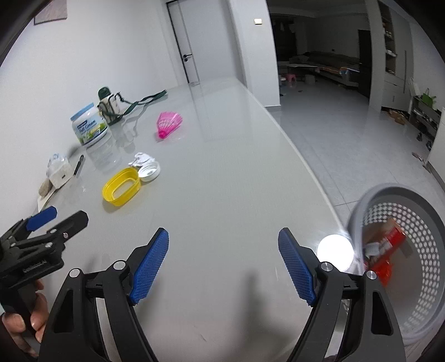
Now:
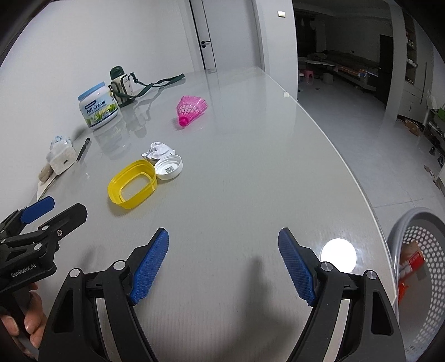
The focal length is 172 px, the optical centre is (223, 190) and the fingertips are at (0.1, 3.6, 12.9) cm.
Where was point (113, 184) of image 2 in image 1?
[106, 188]
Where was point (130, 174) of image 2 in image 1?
[120, 179]
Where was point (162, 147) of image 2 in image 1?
[144, 156]
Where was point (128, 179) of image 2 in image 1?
[118, 184]
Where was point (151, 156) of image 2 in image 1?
[136, 164]
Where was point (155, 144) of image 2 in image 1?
[139, 154]
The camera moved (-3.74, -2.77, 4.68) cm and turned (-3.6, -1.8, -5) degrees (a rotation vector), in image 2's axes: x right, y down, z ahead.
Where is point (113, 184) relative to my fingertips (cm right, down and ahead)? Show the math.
Same point in image 1: (106, 188)
Lens distortion: too large to triangulate
Estimated depth ≈ 20.9 cm
Right of the camera ≈ -15.7 cm
Down from the camera ≈ -0.9 cm
Offset = (right, down, depth) − fingertips = (-15.7, -0.9, 20.9) − (0.1, 3.6, 12.9) = (-15.8, -4.5, 8.0) cm
Between the fingers? no
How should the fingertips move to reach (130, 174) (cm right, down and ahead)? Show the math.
Same point in image 1: (120, 179)
Lens distortion: too large to triangulate
Estimated depth ≈ 22.8 cm
Right of the camera ≈ -13.9 cm
Down from the camera ≈ -2.4 cm
Offset = (right, down, depth) − fingertips = (-13.9, -2.4, 22.8) − (0.1, 3.6, 12.9) = (-14.0, -6.0, 9.9) cm
Between the fingers? no
